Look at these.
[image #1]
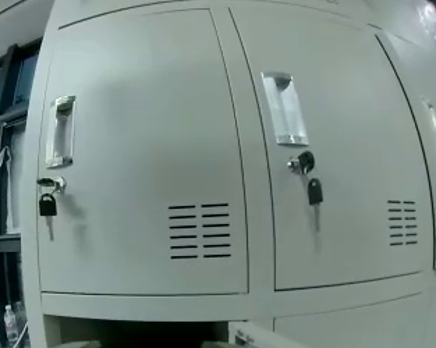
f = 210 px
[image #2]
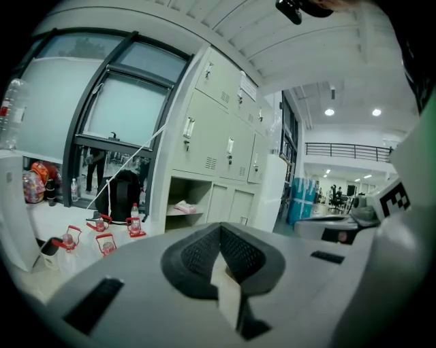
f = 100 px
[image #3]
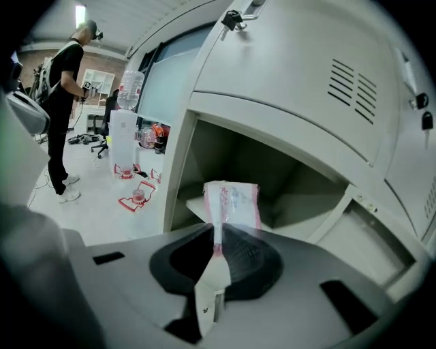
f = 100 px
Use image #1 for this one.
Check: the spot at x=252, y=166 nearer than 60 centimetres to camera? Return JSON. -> {"answer": true}
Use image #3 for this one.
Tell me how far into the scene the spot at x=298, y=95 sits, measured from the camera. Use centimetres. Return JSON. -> {"answer_cm": 7.4}
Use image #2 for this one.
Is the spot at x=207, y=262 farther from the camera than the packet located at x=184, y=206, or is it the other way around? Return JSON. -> {"answer": "packet located at x=184, y=206"}
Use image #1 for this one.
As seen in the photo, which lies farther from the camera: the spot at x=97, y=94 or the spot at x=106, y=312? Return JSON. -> {"answer": "spot at x=97, y=94"}
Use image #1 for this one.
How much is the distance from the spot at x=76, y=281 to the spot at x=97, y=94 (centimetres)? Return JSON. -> {"answer_cm": 25.0}
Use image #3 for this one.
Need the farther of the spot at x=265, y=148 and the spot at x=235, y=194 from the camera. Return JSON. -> {"answer": "spot at x=265, y=148"}
